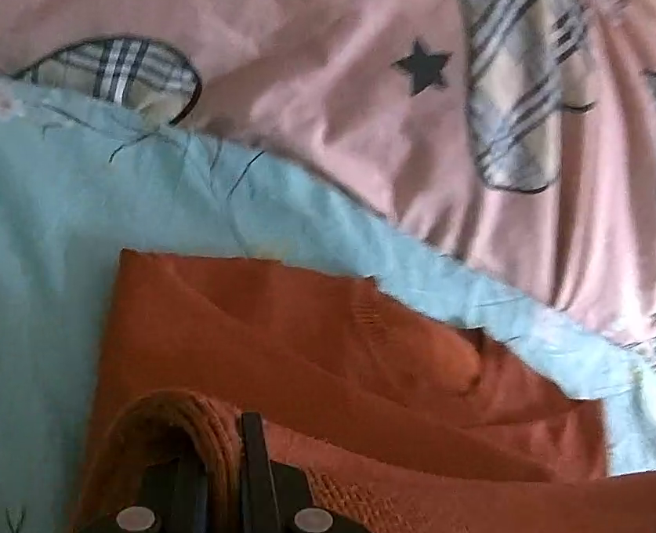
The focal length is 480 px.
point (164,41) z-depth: 0.306 m.
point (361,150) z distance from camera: 0.390 m.
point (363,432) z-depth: 0.270 m.
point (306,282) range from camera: 0.320 m.
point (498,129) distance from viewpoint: 0.383 m.
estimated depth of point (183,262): 0.263 m.
